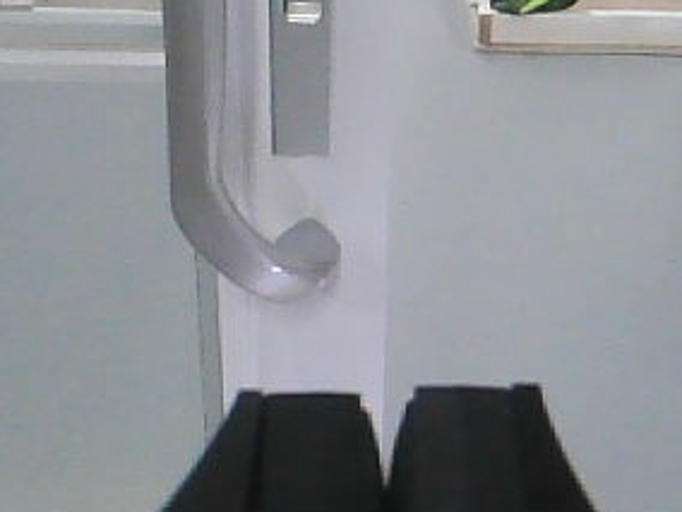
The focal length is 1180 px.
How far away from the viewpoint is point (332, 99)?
477 millimetres

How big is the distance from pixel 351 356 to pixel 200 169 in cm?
14.4

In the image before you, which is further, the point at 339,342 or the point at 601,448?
the point at 601,448

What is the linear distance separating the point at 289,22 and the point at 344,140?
5.9 cm

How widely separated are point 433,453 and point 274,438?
0.015m

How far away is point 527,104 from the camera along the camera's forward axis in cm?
248.1

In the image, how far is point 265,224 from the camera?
0.504 m

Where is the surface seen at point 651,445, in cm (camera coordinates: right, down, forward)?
(40.9, 24.9, 156.2)

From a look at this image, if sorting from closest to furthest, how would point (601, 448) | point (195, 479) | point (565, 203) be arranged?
1. point (195, 479)
2. point (601, 448)
3. point (565, 203)

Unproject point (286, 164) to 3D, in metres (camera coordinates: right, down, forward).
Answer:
(-0.022, -0.038, 0.490)

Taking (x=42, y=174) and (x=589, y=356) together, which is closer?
(x=42, y=174)

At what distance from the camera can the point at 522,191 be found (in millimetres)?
2151

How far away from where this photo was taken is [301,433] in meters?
0.108

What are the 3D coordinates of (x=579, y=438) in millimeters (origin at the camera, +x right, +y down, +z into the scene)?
(317, 242, 1577)

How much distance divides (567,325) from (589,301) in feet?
0.268

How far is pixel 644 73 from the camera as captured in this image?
8.613 feet

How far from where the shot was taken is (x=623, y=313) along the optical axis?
71.42 inches

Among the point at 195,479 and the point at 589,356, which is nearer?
the point at 195,479

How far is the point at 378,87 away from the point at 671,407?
1258 millimetres

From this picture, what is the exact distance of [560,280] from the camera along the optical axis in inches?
74.59

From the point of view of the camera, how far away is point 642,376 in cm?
168.3

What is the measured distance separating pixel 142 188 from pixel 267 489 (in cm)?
42.2

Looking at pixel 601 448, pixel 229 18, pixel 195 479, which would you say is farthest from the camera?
pixel 601 448
